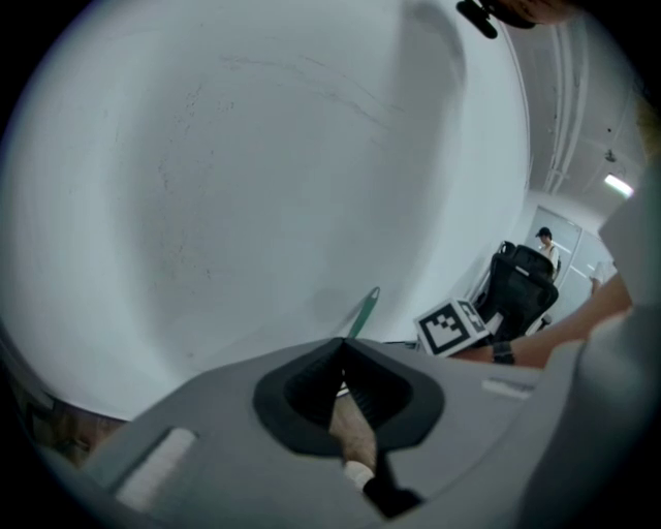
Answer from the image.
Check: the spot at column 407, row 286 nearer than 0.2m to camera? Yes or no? no
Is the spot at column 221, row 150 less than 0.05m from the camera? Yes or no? no
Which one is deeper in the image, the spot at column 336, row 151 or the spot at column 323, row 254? the spot at column 323, row 254
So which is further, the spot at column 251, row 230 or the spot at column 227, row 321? the spot at column 227, row 321
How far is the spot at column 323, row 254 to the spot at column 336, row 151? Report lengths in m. about 0.14m
